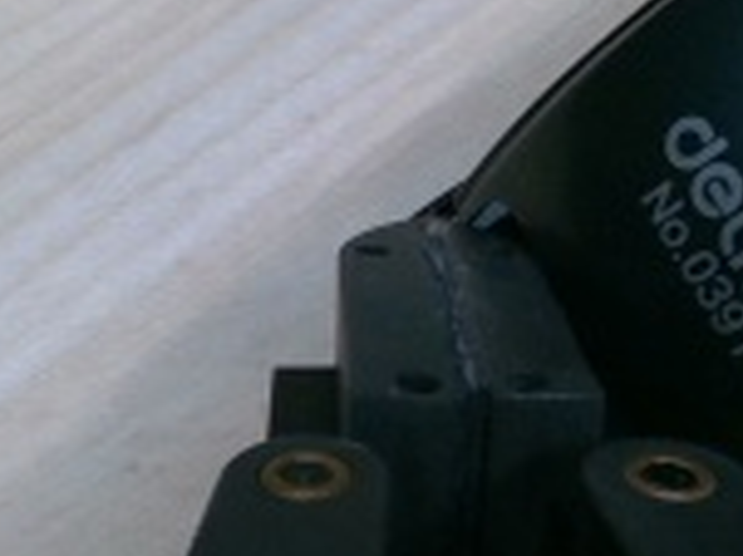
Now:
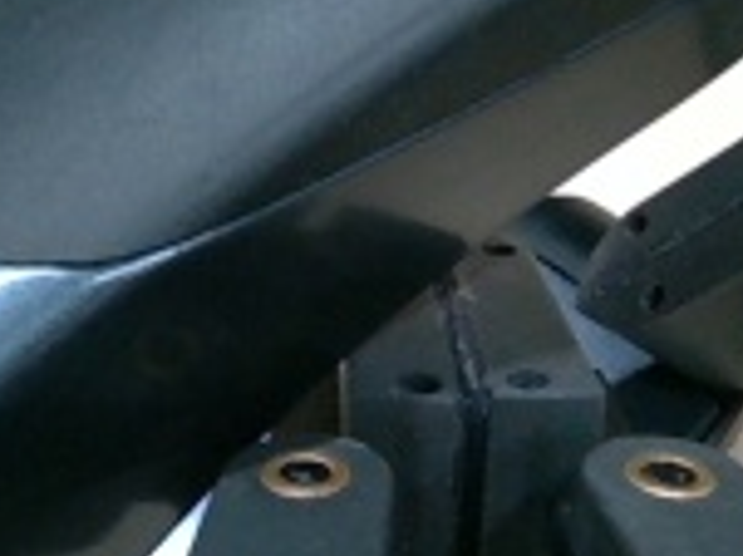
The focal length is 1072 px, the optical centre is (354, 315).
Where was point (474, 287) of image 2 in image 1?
on the gripper
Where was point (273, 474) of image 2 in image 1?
on the gripper
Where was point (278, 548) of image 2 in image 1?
on the gripper
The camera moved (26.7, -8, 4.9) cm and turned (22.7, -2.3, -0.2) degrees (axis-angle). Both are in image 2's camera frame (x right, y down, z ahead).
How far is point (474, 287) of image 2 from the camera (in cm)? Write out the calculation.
In image 1: it moves with the camera, so can't triangulate
Estimated depth: about 10.0 cm
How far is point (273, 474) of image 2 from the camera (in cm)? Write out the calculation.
In image 1: it moves with the camera, so can't triangulate
Estimated depth: about 7.6 cm
